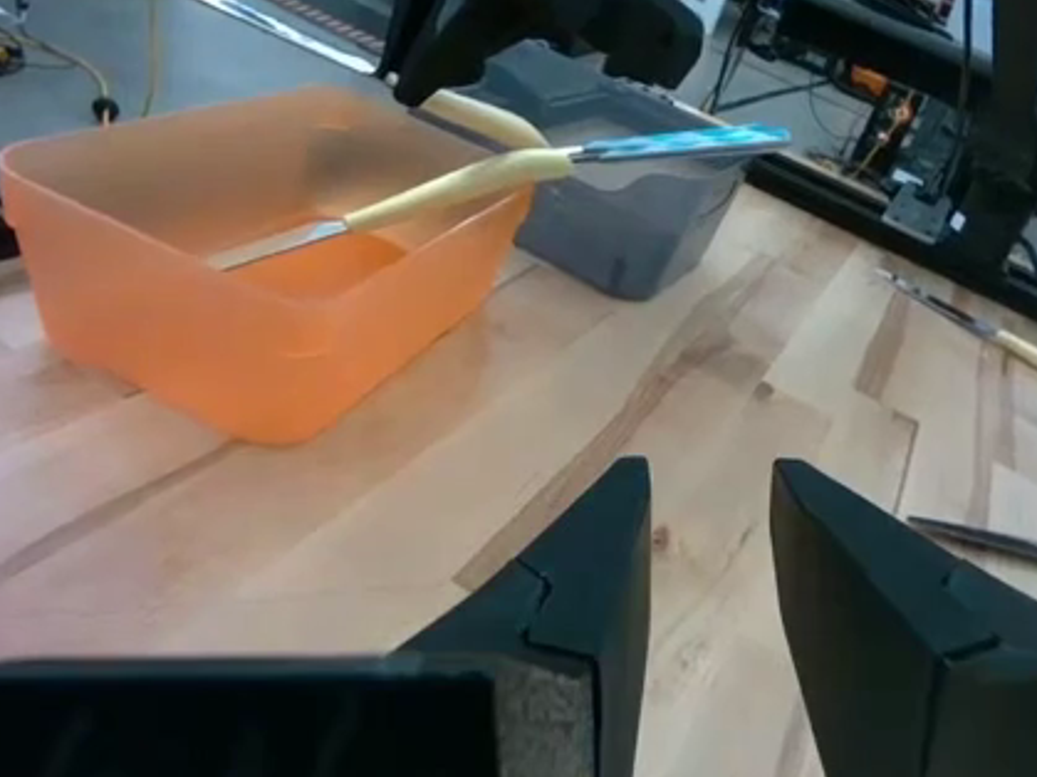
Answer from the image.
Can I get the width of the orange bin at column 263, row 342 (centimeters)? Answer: 19.2 cm
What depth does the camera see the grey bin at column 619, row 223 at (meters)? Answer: 0.445 m
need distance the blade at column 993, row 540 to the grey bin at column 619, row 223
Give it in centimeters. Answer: 24.9 cm
